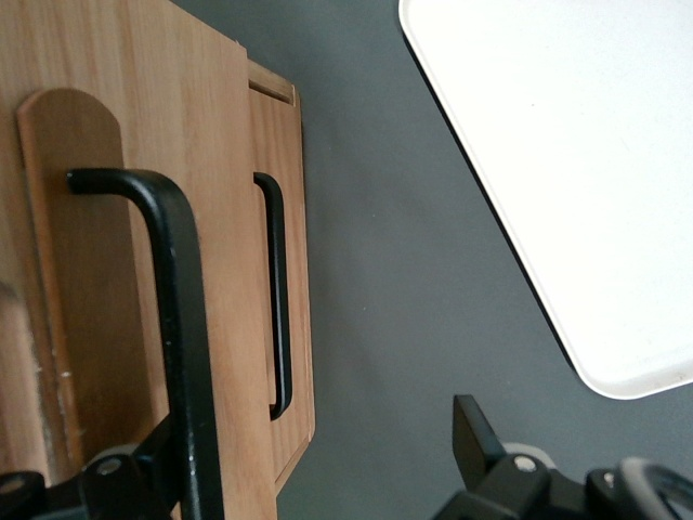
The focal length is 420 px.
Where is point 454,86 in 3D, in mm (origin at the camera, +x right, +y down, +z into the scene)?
(83, -142, 338)

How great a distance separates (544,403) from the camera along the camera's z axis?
367 millimetres

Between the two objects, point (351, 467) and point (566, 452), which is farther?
point (351, 467)

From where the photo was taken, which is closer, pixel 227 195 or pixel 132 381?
pixel 132 381

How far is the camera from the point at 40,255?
11.8 cm

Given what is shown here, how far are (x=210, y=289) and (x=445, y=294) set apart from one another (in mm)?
238

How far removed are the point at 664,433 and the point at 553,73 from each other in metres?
0.308

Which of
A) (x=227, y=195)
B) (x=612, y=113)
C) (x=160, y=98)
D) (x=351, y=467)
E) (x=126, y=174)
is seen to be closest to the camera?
(x=126, y=174)

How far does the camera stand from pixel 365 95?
361 millimetres

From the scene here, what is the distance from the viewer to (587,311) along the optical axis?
1.119 ft

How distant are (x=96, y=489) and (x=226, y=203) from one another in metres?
0.140

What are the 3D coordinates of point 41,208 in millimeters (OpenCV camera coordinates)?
(-89, -15, 118)

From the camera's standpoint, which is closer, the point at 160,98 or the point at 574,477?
the point at 160,98

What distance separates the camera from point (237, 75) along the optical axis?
221 mm

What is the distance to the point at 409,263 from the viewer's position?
0.379 m

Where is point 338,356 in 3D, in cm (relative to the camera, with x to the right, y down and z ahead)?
(-1.3, 9.6, 41.8)

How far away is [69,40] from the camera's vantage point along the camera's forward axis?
0.435ft

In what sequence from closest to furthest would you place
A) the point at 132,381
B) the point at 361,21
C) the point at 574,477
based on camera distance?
the point at 132,381 → the point at 361,21 → the point at 574,477

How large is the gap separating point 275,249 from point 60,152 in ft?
0.486

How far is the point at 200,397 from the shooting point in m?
0.118

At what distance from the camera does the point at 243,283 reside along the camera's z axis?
0.697ft

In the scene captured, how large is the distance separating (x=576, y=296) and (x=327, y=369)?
240 millimetres

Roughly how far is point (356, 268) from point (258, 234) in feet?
0.526
